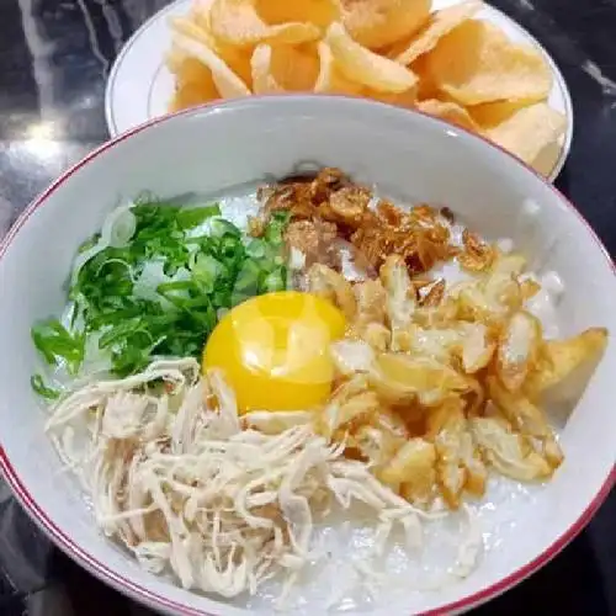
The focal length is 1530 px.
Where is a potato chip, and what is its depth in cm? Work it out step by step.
Position in the image: (488, 67)
Edge pixels: (430, 54), (551, 80)
Apparent size = sqrt((551 - 430)^2 + (80 - 54)^2) = 124 px
Physical size ≈ 4.2 cm
Distance = focal length * physical size / apparent size = 1530 * 4.2 / 124 = 51.8 cm
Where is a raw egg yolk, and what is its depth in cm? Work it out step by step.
Position in the image: (276, 350)
Edge pixels: (203, 370), (344, 327)
Apparent size = sqrt((344 - 203)^2 + (370 - 327)^2) = 147 px
Physical size ≈ 4.1 cm
Distance = focal length * physical size / apparent size = 1530 * 4.1 / 147 = 42.7 cm
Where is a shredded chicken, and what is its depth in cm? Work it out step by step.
Position in the image: (213, 477)
Edge pixels: (47, 429), (417, 529)
Apparent size = sqrt((417 - 47)^2 + (529 - 429)^2) = 383 px
Physical size ≈ 10.0 cm
Distance = focal length * physical size / apparent size = 1530 * 10.0 / 383 = 39.9 cm
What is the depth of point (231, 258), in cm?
46.0
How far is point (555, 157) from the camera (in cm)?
52.1
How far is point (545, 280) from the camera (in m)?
0.449
